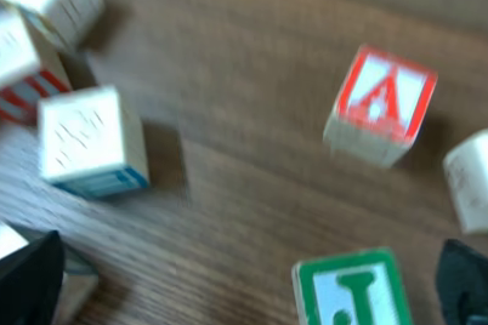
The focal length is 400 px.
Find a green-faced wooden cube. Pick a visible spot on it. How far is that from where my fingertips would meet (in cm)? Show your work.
Where the fingertips would meet: pixel (249, 258), depth: about 9.5 cm
Green-faced wooden cube: pixel (349, 291), depth: about 11.6 cm
Ahead = object depth - fingertip depth = 11.6 - 9.5 = 2.1 cm
Right of the fingertips: about 3.0 cm
Down from the fingertips: about 1.8 cm
Distance = sqrt(ahead^2 + right^2 + down^2) = sqrt(2.1^2 + 3.0^2 + 1.8^2) = 4.1 cm
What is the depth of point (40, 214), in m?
0.161
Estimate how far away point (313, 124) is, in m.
0.171
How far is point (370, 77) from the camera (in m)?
0.143
